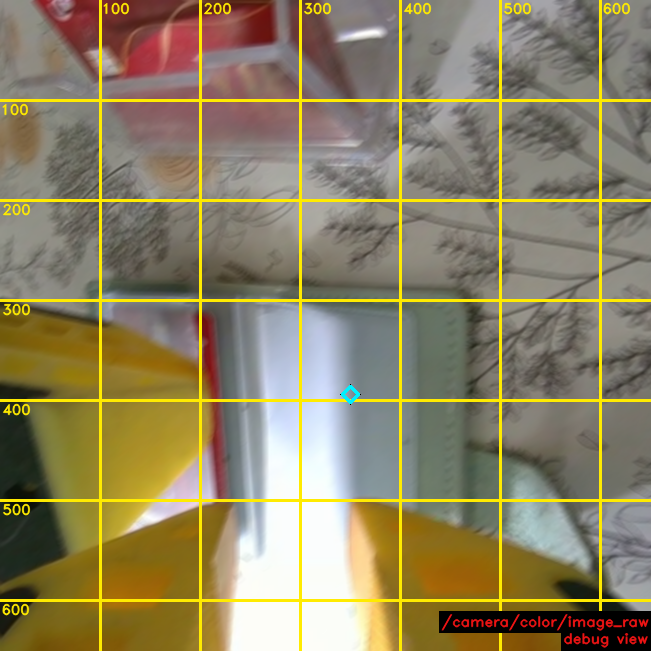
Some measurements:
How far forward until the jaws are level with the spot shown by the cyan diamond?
58mm
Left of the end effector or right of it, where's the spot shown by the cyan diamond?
right
